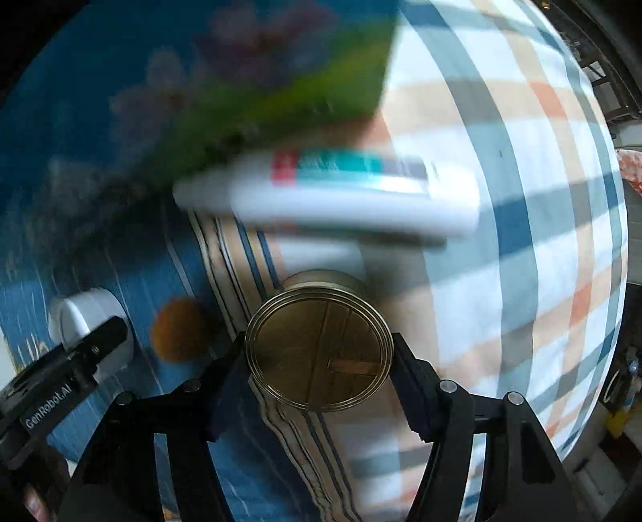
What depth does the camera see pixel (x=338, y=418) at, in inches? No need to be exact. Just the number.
5

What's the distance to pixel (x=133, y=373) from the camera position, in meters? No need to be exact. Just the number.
0.14

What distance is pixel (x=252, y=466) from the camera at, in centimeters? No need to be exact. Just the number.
14

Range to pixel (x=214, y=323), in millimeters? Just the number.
121

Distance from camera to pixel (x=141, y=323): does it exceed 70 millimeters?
yes

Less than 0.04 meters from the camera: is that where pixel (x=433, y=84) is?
no

